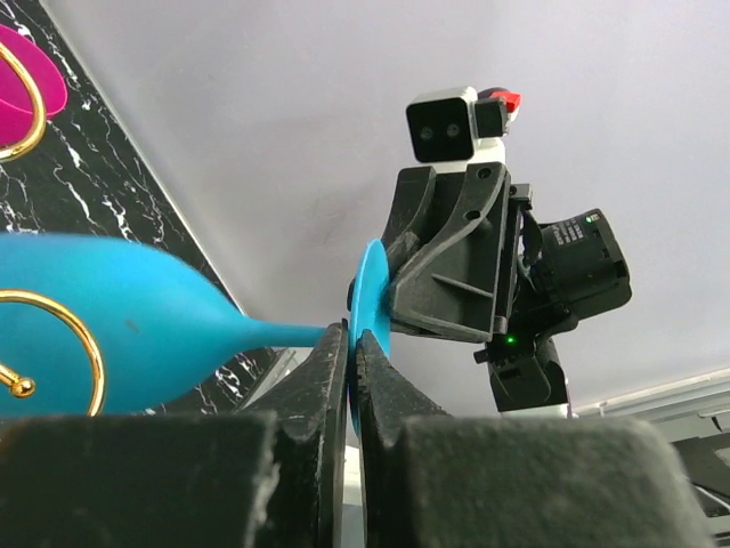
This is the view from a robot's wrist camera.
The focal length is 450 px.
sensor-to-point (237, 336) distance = 17.7 cm
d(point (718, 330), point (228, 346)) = 71.7 cm
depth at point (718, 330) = 62.2 cm
